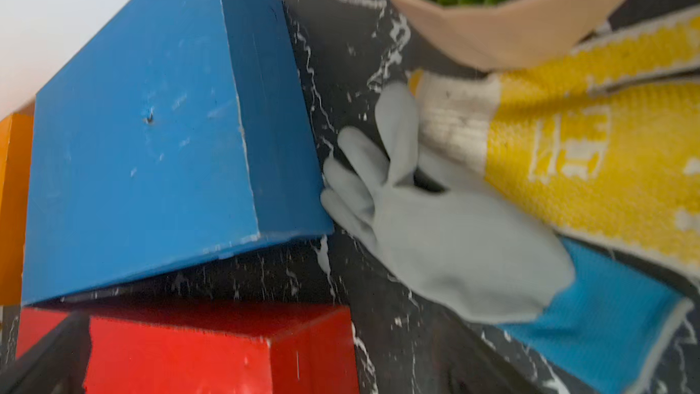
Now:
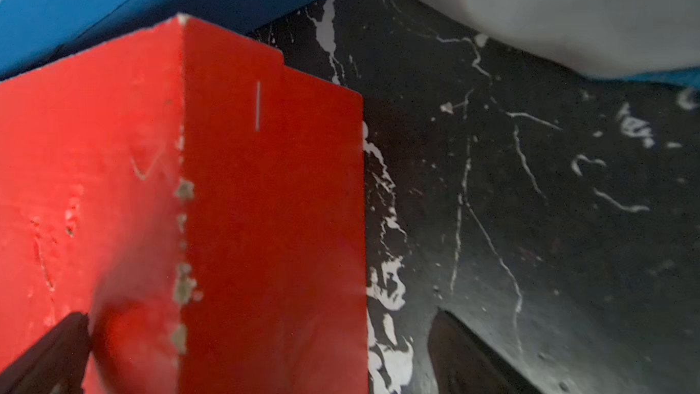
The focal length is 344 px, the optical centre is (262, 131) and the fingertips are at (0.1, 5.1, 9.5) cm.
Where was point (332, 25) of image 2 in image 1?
[327, 255]
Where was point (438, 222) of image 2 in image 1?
out of view
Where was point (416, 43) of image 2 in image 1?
[377, 277]
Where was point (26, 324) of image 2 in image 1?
out of view
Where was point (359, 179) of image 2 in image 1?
[353, 364]
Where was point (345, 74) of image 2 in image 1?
[337, 288]
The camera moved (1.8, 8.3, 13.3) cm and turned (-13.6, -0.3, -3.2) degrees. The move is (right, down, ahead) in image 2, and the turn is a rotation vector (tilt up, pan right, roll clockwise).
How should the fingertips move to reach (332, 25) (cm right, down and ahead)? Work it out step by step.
Match in image 1: (327, 255)
Lens distortion: small, but non-square pixels can throw off triangulation
Depth by eye: about 18.2 cm
Right of the camera: about 3.7 cm
Down from the camera: about -5.3 cm
From the fingertips = (right, down, depth) - fingertips = (3.7, -5.3, 18.2) - (0.1, 5.1, 9.5) = (3.6, -10.4, 8.7) cm
Would the fingertips close on that exact spot? no
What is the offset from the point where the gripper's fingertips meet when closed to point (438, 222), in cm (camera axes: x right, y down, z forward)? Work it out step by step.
Match in image 1: out of view, so can't triangulate
Depth by eye: about 14.6 cm
Right of the camera: about 7.5 cm
Down from the camera: about 3.6 cm
From the fingertips = (right, down, depth) - fingertips = (7.5, 3.6, 14.6) - (0.1, 5.1, 9.5) = (7.4, -1.5, 5.1) cm
Would the fingertips close on that exact spot? no
